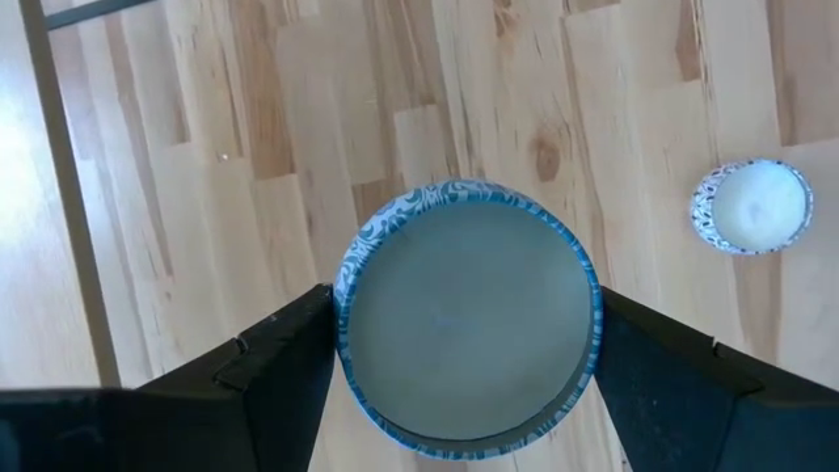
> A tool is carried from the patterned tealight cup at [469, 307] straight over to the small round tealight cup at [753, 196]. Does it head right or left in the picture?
Right
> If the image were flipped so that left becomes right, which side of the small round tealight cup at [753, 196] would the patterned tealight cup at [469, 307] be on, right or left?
Right
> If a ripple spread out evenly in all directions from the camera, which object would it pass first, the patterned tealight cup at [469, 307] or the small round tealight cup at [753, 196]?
The patterned tealight cup
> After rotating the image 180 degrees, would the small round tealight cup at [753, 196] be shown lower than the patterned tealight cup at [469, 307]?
Yes
